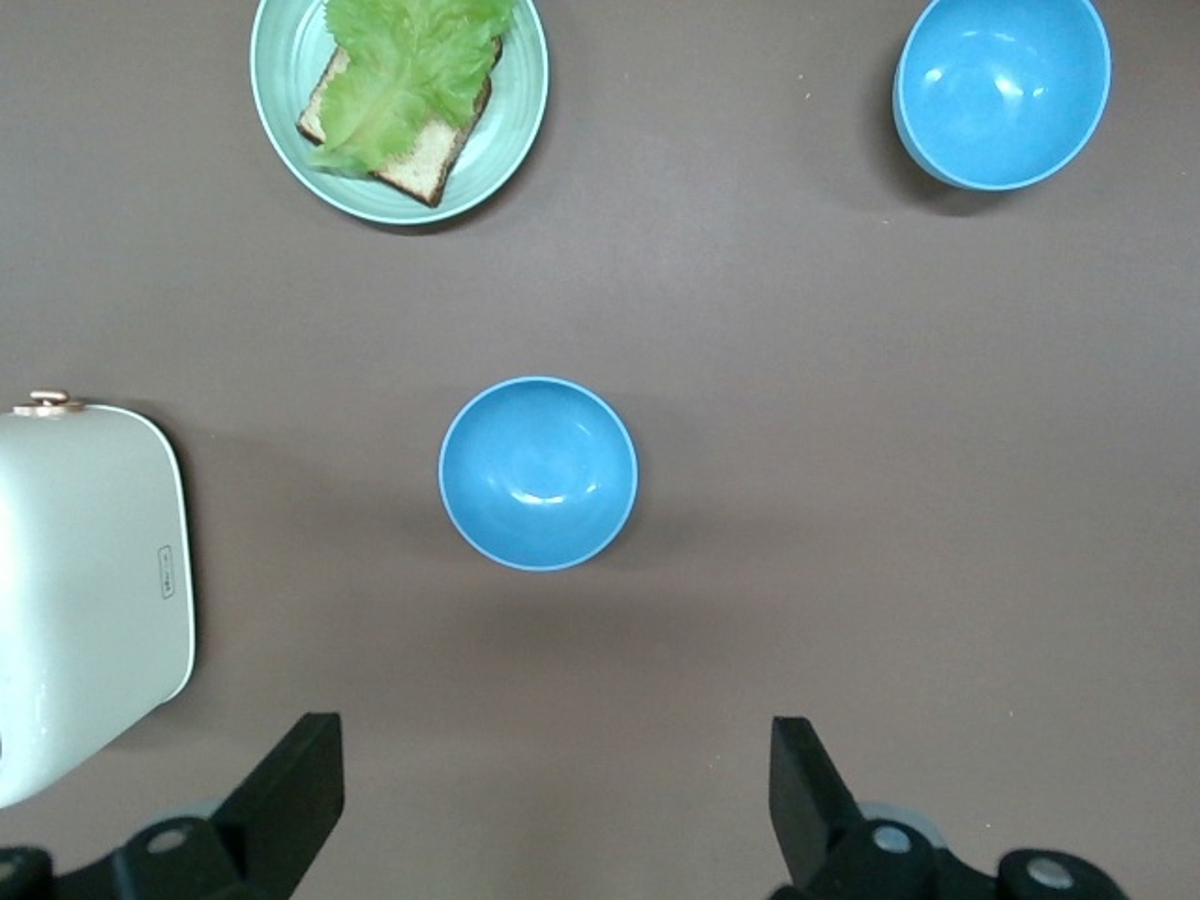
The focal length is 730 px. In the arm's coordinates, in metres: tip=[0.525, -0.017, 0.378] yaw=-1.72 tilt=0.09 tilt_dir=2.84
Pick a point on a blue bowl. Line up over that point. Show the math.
Blue bowl: pixel (539, 475)
Where the gripper would land: (598, 455)
Offset right in the image ≈ -0.044 m
Offset up in the image ≈ -0.016 m
Image right, in the arm's axes = (cos(yaw), sin(yaw)) = (cos(-1.72), sin(-1.72)) = (-0.149, -0.989)
Image up, in the arm's axes = (-sin(yaw), cos(yaw)) = (0.989, -0.149)
Move = offset right × image right + offset up × image up = -0.044 × (-0.149, -0.989) + (-0.016) × (0.989, -0.149) = (-0.009, 0.046) m
Target = tip + move = (0.525, -0.017) + (-0.009, 0.046) = (0.516, 0.029) m
Length of the move = √((-0.009)² + 0.046²) = 0.047 m
Already lined up (within 0.02 m)? 0.047 ≥ 0.02, so no
